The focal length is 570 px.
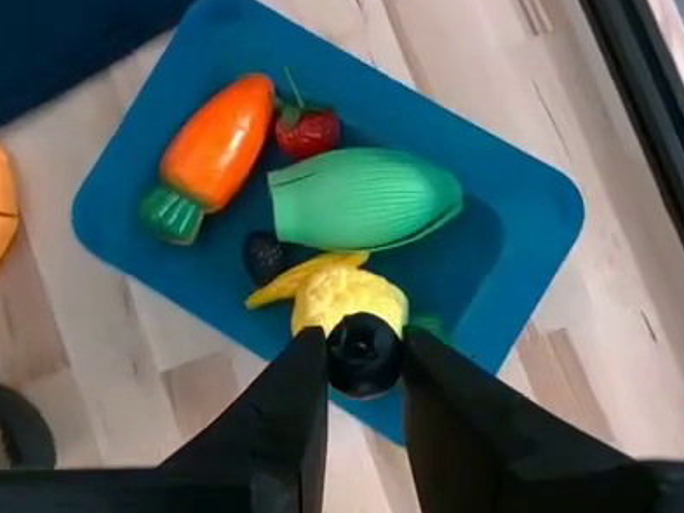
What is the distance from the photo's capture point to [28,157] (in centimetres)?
29.9

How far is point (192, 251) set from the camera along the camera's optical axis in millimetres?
291

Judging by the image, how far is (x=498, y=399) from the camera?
0.247 ft

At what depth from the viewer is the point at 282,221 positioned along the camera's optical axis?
252 millimetres

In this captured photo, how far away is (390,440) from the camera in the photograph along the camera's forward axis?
0.28 metres

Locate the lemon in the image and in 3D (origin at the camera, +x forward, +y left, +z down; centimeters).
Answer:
(347, 296), at (24.5, -0.2, 1.7)

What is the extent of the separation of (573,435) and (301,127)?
222mm

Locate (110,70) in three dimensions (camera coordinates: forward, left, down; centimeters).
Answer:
(30.2, 12.7, -10.2)

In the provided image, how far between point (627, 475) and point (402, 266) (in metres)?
0.25

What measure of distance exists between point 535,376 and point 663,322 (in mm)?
70

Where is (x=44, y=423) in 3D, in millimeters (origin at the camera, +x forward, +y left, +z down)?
(283, 154, 86)

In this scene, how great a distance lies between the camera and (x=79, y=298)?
29.5 cm

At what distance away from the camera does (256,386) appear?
79 millimetres

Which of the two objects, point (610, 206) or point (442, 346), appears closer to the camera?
point (442, 346)

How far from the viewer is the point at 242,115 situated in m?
0.27

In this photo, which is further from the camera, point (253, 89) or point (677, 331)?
point (677, 331)

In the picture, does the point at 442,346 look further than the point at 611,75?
No

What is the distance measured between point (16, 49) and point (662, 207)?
0.35 metres
